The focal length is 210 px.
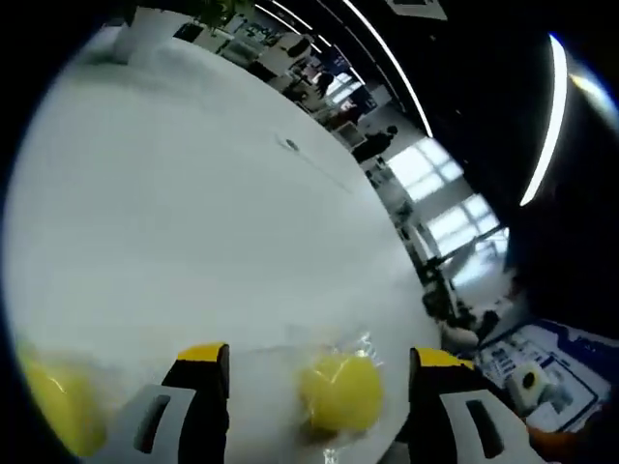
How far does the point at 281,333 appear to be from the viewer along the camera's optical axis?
0.168 m

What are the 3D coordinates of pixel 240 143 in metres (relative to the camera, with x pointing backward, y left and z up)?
(-0.261, 0.120, 0.162)

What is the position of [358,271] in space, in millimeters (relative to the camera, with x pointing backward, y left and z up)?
(-356, -68, -36)

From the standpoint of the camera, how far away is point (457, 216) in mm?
3612

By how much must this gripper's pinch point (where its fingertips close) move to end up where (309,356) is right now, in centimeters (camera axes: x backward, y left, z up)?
(-5.3, 0.7, -5.0)

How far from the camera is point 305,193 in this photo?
0.341 m

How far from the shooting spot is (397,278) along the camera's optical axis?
0.533 m

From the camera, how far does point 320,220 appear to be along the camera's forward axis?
0.336 meters

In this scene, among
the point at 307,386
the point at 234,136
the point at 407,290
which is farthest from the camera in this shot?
the point at 407,290

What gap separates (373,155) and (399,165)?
5.765 ft

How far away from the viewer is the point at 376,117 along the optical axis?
496.0 centimetres

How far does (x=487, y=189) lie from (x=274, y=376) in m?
4.905

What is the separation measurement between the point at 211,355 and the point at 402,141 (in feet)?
18.857

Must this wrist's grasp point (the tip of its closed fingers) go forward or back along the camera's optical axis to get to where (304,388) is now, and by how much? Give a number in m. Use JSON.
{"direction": "forward", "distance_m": 0.025}

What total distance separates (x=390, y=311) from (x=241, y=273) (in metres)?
0.320

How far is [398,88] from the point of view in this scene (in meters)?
3.721

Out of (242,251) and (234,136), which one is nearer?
(242,251)

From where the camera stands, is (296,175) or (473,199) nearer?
(296,175)

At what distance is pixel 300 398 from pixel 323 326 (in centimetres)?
8.8

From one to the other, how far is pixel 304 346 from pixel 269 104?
1.981ft

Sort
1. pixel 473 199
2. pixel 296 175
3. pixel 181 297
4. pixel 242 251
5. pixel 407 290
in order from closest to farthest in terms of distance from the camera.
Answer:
1. pixel 181 297
2. pixel 242 251
3. pixel 296 175
4. pixel 407 290
5. pixel 473 199

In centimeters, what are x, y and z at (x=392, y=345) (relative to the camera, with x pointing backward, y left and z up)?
(-32.2, -13.0, -16.9)

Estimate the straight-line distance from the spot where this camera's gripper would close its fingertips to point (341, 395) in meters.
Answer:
0.067

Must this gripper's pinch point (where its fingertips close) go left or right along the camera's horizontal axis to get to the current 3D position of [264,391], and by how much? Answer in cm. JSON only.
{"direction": "left", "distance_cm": 3.9}

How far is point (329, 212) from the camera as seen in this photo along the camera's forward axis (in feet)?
1.255

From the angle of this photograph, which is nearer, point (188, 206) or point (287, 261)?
point (188, 206)

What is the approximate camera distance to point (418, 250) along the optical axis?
6.398 ft
